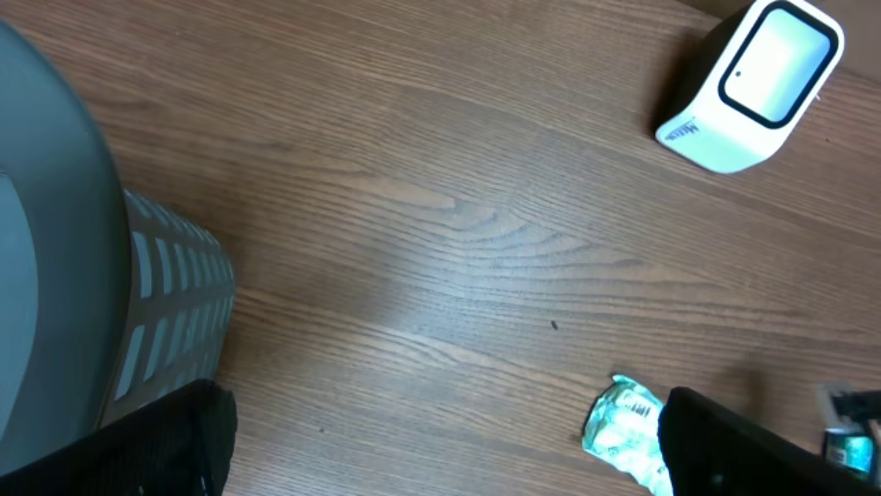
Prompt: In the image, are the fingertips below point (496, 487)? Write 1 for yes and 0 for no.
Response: 0

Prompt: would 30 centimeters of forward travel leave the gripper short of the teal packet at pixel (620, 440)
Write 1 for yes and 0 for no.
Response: 0

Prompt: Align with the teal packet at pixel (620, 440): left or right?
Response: right

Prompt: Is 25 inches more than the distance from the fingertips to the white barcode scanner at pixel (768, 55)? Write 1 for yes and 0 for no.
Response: 1

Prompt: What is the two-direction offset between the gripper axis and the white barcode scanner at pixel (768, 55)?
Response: right by 26.3 centimeters, then up by 5.5 centimeters

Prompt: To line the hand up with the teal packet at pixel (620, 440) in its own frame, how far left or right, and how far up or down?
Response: right by 15.7 centimeters, then down by 25.3 centimeters

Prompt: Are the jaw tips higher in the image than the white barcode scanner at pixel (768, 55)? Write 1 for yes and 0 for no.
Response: 0

